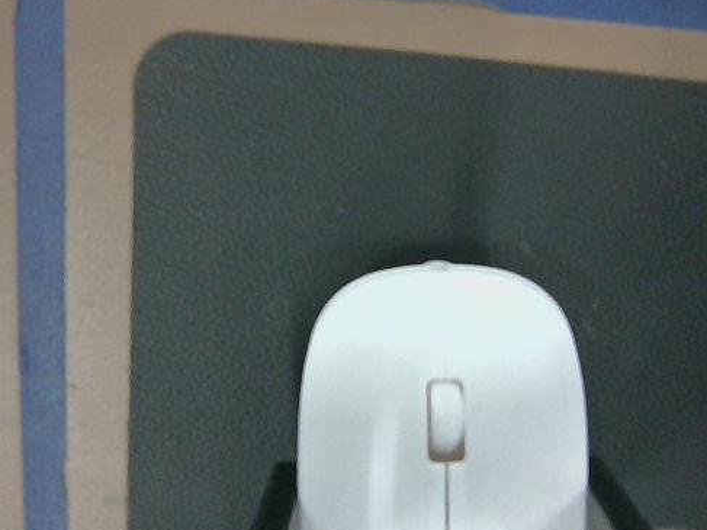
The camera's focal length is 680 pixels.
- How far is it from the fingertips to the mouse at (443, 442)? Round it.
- ~3 cm
